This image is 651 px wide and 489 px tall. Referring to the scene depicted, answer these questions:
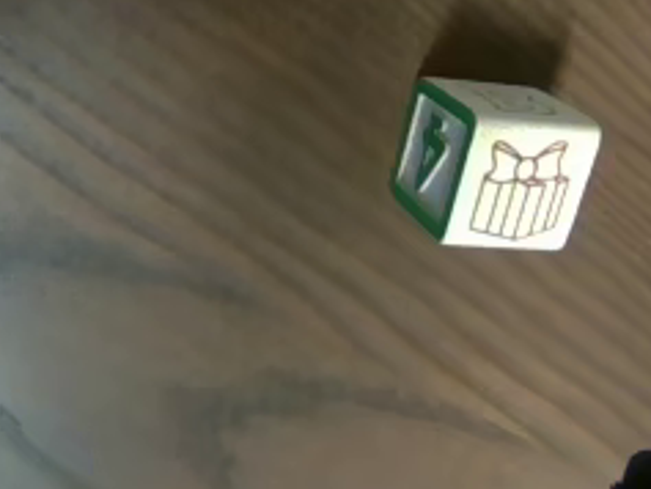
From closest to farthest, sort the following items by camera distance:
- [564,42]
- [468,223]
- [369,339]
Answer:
[468,223] → [564,42] → [369,339]

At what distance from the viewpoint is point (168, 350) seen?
0.221m

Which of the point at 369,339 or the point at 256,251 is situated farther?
the point at 369,339

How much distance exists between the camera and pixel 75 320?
0.681ft

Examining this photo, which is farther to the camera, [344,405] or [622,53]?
[344,405]

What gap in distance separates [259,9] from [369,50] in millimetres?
28

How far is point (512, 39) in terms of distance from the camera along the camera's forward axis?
0.703ft

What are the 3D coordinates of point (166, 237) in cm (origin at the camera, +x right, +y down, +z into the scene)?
(-3.8, -0.2, 20.6)

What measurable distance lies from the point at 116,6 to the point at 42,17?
15 mm

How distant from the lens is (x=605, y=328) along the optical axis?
26.6 cm

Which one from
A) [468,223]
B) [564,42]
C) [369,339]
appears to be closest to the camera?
[468,223]

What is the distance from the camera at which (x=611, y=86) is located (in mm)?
230

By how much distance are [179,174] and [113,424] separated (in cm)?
7.0

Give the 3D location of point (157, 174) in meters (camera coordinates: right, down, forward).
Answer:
(-0.038, -0.016, 0.198)

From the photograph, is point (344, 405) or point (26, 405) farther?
point (344, 405)

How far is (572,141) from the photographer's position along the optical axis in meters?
0.196

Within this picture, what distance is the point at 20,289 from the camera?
19.9 centimetres

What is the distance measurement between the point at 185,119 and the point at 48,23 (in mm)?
37

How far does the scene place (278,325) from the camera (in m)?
0.228

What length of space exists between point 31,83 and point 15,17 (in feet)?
0.047

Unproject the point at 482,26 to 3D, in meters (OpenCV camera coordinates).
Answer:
(0.035, -0.050, 0.210)

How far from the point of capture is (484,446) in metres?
0.272

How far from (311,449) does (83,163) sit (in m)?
0.106
